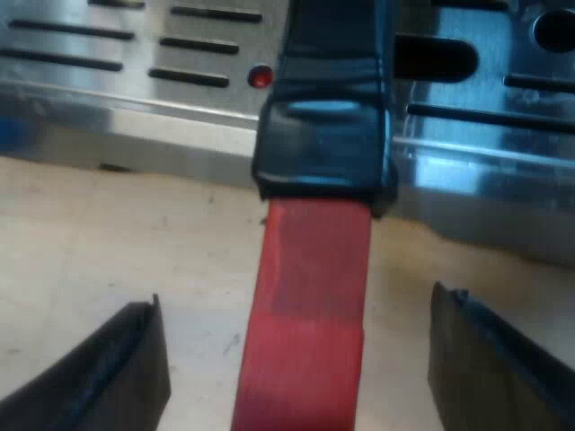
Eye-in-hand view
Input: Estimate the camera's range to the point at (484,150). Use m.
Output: 0.201m
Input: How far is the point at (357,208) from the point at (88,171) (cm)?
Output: 22.7cm
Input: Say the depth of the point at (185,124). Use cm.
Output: 22.8cm
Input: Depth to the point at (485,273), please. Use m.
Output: 0.243m
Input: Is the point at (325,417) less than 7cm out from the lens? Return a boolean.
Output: False
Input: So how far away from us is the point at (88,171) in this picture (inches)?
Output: 11.5in
